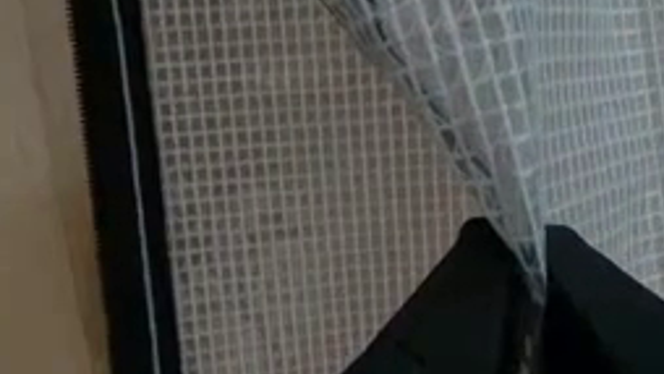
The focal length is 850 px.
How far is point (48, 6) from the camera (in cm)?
17.5
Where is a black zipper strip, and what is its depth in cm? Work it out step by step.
Location: (134, 307)
Endpoints: (73, 43), (141, 34)
Span in pixels = sqrt((141 - 73)^2 + (43 - 34)^2) = 69 px
Physical span: about 1.4 cm
Distance = focal length * physical span / span in pixels = 850 * 1.4 / 69 = 17.2 cm
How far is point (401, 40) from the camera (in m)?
0.098
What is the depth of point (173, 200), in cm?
18.0
